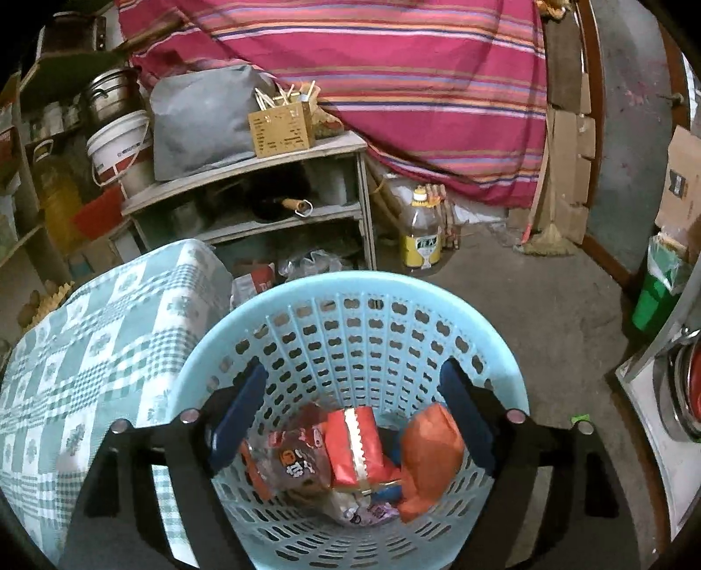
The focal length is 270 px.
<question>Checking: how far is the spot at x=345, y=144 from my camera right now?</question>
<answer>The depth is 24.0 inches.</answer>
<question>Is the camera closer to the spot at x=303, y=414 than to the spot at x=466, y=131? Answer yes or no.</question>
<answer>yes</answer>
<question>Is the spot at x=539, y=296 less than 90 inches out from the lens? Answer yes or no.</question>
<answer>yes</answer>
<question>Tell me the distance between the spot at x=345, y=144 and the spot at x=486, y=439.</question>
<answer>26.8 inches or so.</answer>
